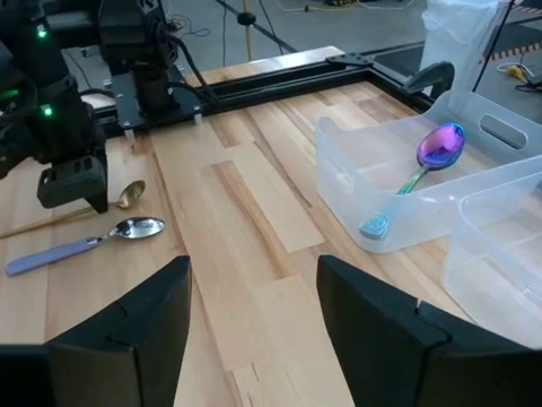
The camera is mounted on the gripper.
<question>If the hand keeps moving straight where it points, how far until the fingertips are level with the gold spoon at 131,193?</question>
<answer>About 12.0 inches.</answer>
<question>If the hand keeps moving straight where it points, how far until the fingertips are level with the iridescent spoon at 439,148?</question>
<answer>About 12.0 inches.</answer>
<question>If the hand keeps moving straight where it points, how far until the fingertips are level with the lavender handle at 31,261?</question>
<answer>About 9.0 inches.</answer>
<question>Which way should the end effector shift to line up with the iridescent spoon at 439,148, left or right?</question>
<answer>Confirmed: right.</answer>
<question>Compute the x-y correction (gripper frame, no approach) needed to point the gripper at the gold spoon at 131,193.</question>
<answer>The sideways and vertical offset from the gripper's axis to the gold spoon at 131,193 is 4.7 inches to the left and 3.1 inches down.</answer>
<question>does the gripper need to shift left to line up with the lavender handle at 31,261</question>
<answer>Yep</answer>
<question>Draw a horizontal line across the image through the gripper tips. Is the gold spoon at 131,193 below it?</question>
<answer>Nope.</answer>
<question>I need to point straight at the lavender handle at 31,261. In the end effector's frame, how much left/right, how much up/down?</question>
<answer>Go 8.2 inches to the left and 5.0 inches down.</answer>
